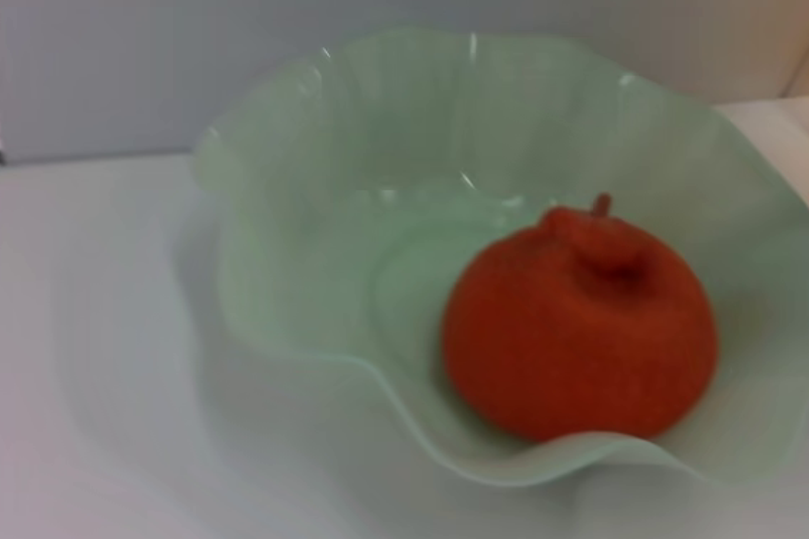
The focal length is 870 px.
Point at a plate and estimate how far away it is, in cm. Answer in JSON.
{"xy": [312, 130], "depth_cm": 33.4}
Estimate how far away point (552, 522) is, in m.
0.277
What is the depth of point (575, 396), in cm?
26.3
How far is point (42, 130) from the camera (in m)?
0.335
